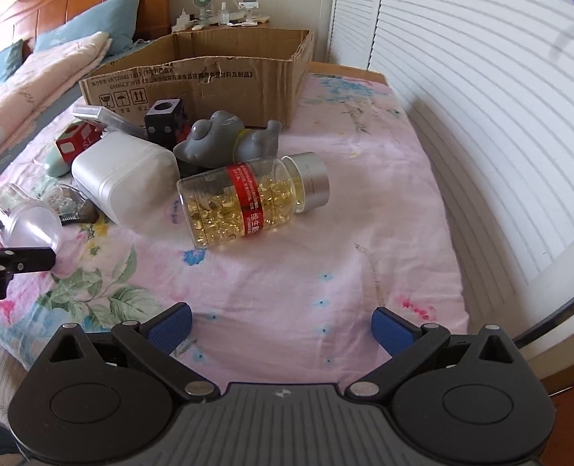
### What is the depth value of the spot at (289, 136)? Use a full sentence.
From the viewpoint of this photo, the spot at (289, 136) is 266 millimeters away.

### How far is the open cardboard box at (217, 86) located from the spot at (259, 231)? Use a full sentence.
The 3D distance between the open cardboard box at (217, 86) and the spot at (259, 231) comes to 153 millimeters.

### Locate the black cube and estimate the distance from the camera (millimetres).
(165, 121), 211 millimeters

### Is the separation between the spot at (126, 280) and the camera under 210 millimeters? Yes or no?
Yes

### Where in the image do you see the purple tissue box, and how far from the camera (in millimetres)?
No purple tissue box in view, so I can't say.

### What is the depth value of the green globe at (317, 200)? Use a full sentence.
This image doesn't seem to have a green globe in it.

